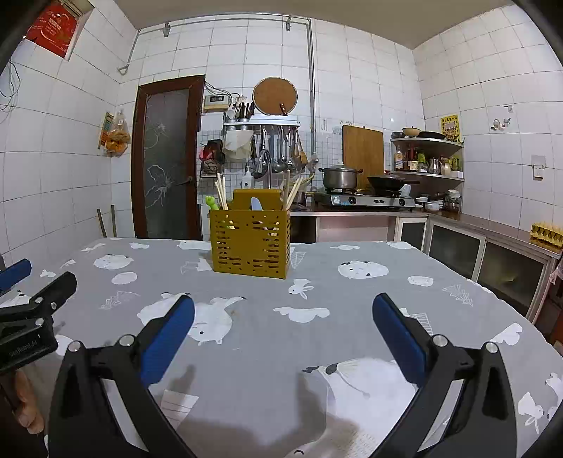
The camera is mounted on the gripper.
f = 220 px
Could you estimate how far the grey animal-print cloth at (x=303, y=314) is from the camera? (in m) Digits only.
=> 0.29
Under 0.8 metres from the camera, the spot at (x=131, y=184)? (Y/N)
=> N.
What's the depth of the spot at (x=305, y=129) in this frame? (in m) Digits only.
=> 1.64
What's the distance from my viewpoint to the blue spoon at (x=256, y=204)? (in m) Digits only.
=> 0.45
Need the closer of the green-tipped utensil at (x=211, y=203) and the pot at (x=340, y=178) to the camera.
=> green-tipped utensil
